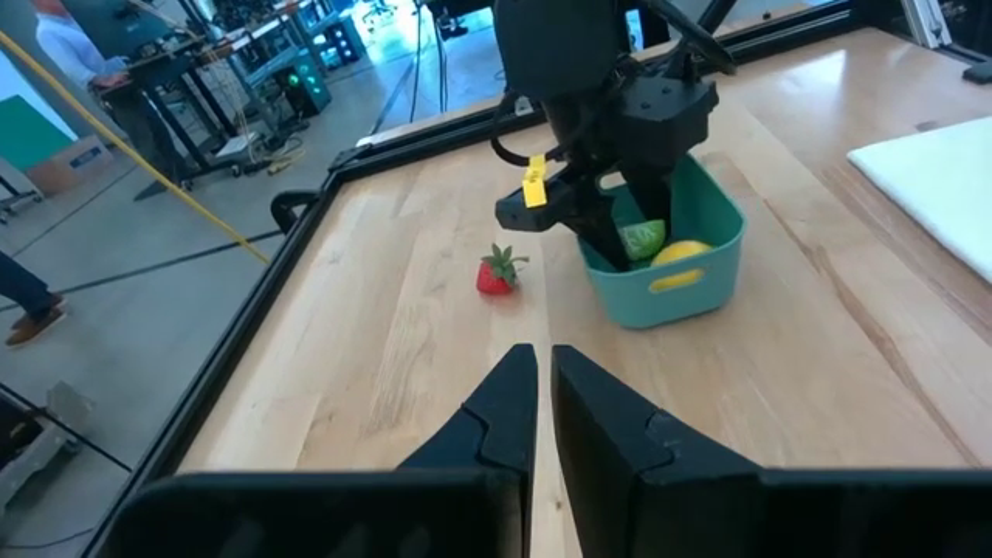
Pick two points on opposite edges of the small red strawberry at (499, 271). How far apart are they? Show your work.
Real size ≈ 4.3 cm
Opposite edges: (488, 293), (511, 248)
Size in the image = √((511 − 488)² + (293 − 248)²) = 51 px
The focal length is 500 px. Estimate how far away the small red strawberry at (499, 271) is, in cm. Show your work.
Depth = focal length × real size ÷ size in the image = 500 × 4.3 ÷ 51 = 42.2 cm
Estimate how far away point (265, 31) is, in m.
4.070
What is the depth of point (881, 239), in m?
0.336
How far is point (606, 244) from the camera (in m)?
0.365
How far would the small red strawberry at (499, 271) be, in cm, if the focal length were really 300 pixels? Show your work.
Depth = focal length × real size ÷ size in the image = 300 × 4.3 ÷ 51 = 25.3 cm
